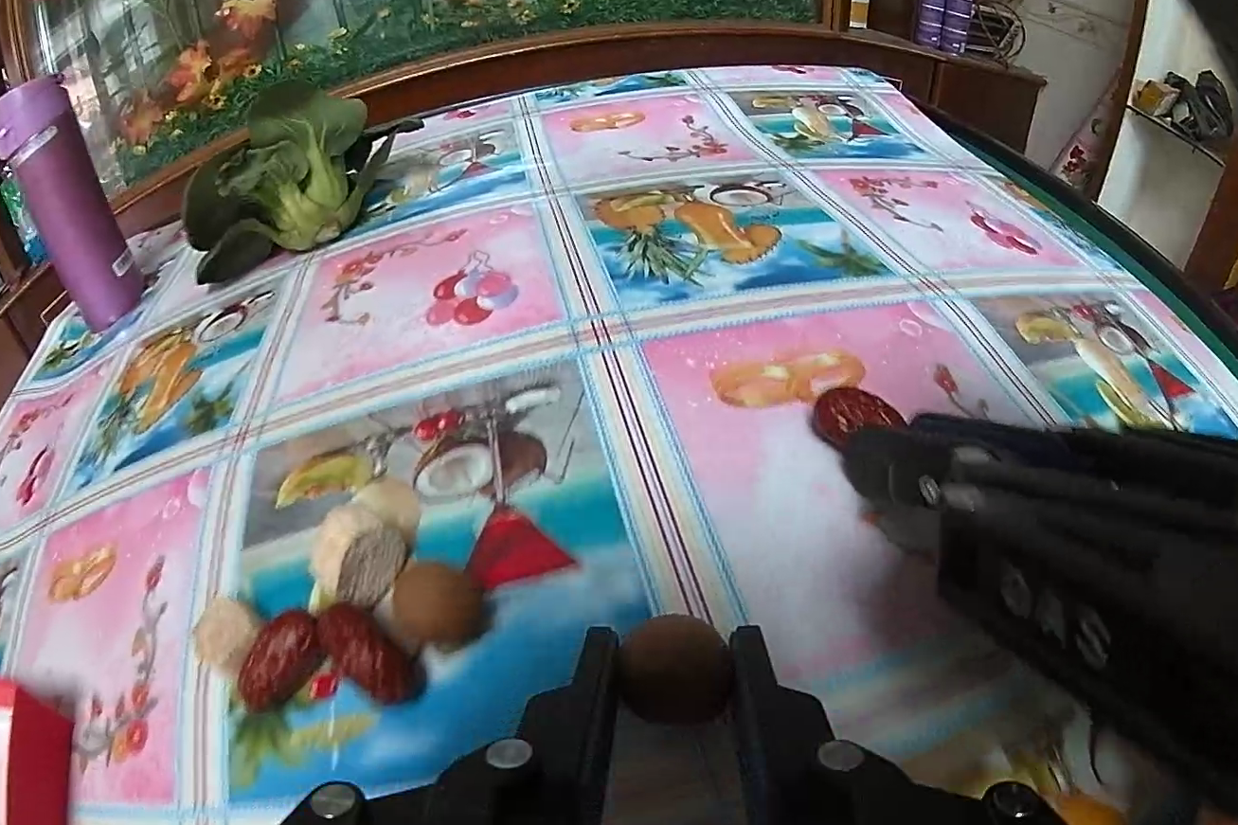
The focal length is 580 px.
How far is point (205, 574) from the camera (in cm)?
14.1
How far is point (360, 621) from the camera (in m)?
0.116
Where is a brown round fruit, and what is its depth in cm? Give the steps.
Pixel: (672, 660)
Endpoints: (675, 614), (675, 724)
Size in the image = 724 - 614 = 110 px
Physical size ≈ 2.2 cm
Distance from the camera = focal length · physical size / size in the image = 580 · 2.2 / 110 = 11.6 cm
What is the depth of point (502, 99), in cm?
38.1
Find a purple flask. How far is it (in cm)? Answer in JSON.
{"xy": [930, 36], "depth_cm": 93.0}
